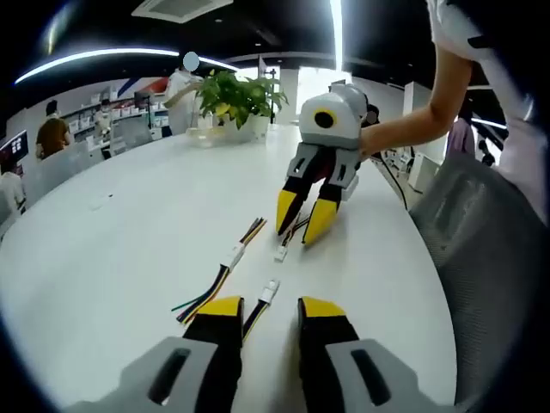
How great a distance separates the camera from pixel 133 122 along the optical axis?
161.8cm

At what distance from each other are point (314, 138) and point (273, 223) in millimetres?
121

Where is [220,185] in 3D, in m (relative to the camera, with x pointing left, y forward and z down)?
(0.099, 0.329, -0.054)

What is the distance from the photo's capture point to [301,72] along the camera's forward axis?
438.4cm

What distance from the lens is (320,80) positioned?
14.364 ft

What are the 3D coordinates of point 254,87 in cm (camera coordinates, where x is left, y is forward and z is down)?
(7.0, 56.9, -48.4)

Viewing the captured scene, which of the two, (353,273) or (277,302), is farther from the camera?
(353,273)

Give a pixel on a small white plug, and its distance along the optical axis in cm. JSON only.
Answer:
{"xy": [281, 253], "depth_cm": 18.7}

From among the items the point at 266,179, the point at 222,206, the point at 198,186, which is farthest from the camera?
the point at 266,179

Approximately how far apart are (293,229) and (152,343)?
0.650 ft

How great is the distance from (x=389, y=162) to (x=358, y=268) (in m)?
5.290

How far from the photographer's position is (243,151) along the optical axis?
1.889 feet

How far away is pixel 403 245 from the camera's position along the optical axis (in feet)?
0.677

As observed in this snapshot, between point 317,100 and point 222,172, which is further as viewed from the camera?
point 222,172

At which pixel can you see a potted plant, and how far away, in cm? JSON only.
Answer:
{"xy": [237, 99], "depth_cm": 57.4}

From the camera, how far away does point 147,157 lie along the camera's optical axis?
538 millimetres

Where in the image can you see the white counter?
(111, 258)

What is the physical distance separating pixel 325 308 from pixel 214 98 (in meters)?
0.749

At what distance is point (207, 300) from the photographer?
0.132m

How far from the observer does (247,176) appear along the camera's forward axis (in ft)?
1.226
